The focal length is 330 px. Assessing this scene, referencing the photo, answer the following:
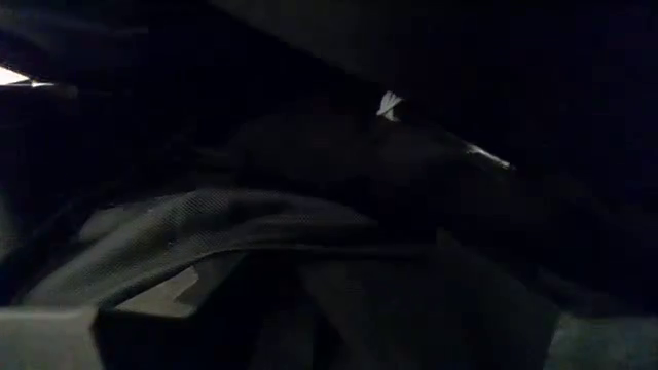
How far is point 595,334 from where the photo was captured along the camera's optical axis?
0.05 meters

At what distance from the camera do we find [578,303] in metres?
0.06

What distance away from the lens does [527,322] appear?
0.218 feet

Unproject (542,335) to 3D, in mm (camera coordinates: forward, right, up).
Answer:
(63, 41, -29)

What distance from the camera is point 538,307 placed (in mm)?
63

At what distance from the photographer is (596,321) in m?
0.05

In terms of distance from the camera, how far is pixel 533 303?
0.07 metres

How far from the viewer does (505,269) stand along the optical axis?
0.07m

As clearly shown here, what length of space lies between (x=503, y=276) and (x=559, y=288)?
10 millimetres

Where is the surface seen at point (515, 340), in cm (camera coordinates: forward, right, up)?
(7.0, 4.0, -3.3)

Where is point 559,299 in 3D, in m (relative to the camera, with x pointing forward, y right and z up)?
(0.062, 0.044, -0.022)

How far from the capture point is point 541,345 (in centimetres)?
6.3

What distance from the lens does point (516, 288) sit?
0.227ft

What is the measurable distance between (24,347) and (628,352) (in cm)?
7.5
